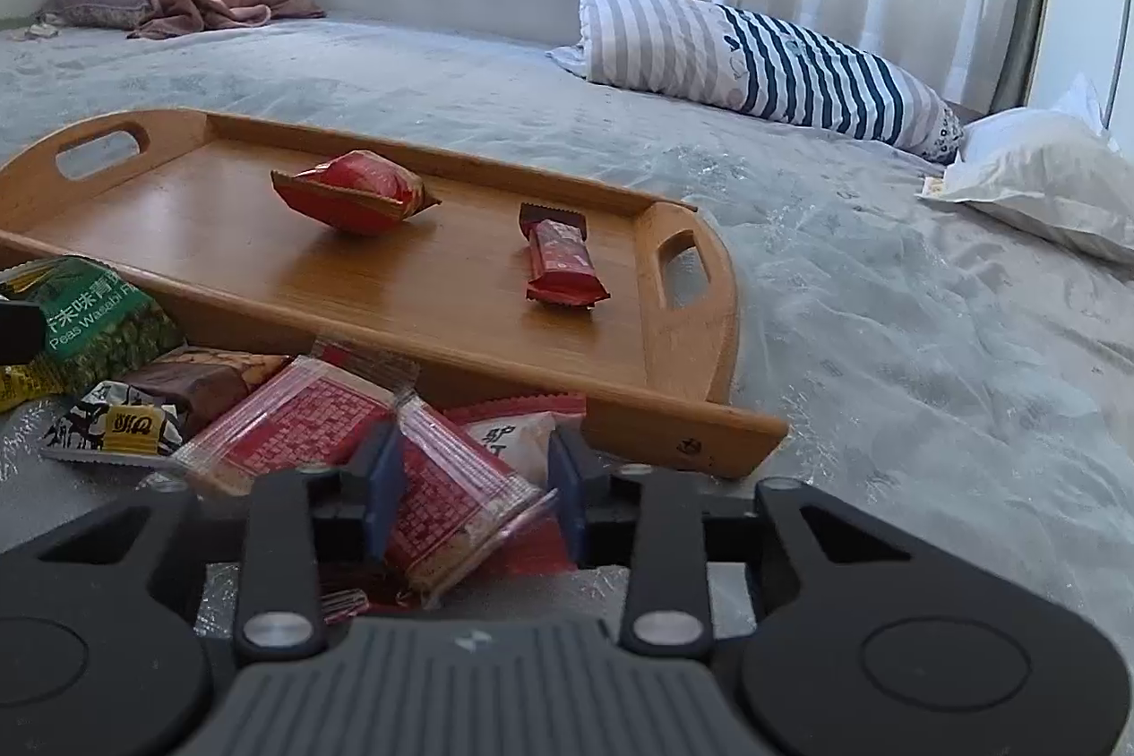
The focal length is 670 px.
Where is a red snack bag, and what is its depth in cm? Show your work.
Location: (361, 193)
Edge pixels: (345, 154), (366, 236)
Apparent span = √((366 - 345)² + (236 - 154)²) = 85 px
Physical span ≈ 4.1 cm
Distance from the camera = focal length · physical span / apparent span = 670 · 4.1 / 85 = 32.3 cm
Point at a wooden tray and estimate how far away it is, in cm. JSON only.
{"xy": [187, 218], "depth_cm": 32.7}
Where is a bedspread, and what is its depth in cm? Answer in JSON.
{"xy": [988, 387], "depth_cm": 29.6}
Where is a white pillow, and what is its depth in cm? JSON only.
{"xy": [1033, 168], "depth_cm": 71.6}
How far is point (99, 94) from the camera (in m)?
0.532
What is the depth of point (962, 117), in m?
1.497
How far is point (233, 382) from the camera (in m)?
0.188
